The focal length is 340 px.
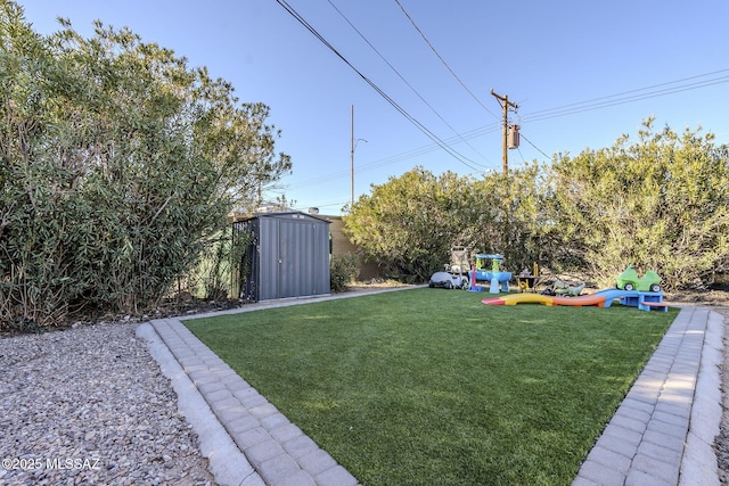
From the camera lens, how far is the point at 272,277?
6988 millimetres

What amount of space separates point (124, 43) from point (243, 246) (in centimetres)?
532

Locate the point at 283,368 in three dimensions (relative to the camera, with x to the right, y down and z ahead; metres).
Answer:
(-0.73, 1.12, 2.99)

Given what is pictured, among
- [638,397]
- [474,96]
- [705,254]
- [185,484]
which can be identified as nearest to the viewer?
[185,484]

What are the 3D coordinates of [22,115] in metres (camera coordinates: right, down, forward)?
(-4.36, -1.62, 4.27)

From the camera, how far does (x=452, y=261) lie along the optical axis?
9469 mm

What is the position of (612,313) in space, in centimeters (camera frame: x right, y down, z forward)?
(390, 111, 527)

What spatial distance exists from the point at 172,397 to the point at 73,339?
8.69 feet

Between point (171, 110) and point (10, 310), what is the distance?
366 cm

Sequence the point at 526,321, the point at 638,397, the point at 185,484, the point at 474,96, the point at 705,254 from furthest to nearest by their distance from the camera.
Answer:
the point at 474,96 > the point at 705,254 > the point at 526,321 > the point at 638,397 > the point at 185,484

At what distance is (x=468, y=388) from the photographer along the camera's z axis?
249 cm

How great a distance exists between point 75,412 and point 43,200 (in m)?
3.33

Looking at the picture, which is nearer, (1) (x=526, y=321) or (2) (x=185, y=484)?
(2) (x=185, y=484)

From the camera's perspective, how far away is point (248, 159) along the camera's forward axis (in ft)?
31.6

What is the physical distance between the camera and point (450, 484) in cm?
150

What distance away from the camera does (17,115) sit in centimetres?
427

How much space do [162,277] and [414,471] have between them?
543cm

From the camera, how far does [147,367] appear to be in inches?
127

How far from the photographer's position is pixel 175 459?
1.80m

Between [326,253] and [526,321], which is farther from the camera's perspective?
[326,253]

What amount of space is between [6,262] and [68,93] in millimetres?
2377

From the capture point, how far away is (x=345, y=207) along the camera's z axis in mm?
12148

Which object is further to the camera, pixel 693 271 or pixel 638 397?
pixel 693 271
